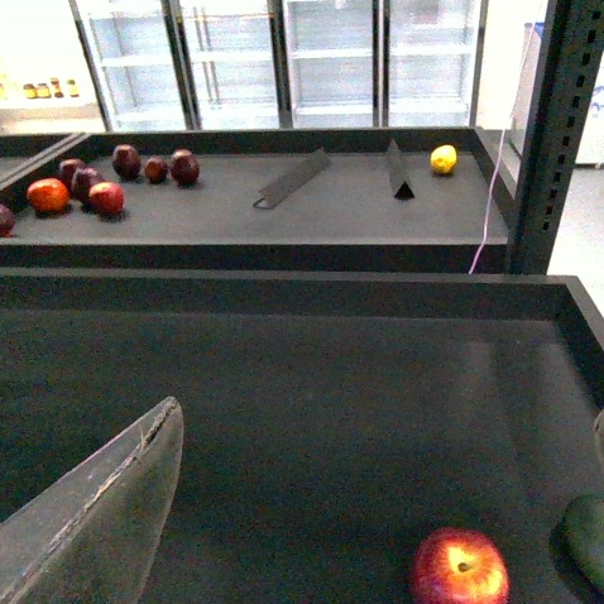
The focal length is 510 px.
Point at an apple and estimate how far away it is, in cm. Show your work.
Pixel: (458, 566)
Edges: (413, 566), (504, 566)
Apparent span = 504 - 413 = 91 px
True span: about 7.6 cm
Depth = focal length * true span / apparent span = 510 * 7.6 / 91 = 42.6 cm
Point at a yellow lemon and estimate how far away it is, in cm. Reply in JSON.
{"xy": [444, 156], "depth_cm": 129.3}
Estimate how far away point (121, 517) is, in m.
0.08
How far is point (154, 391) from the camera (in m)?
0.67
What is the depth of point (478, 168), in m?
1.35
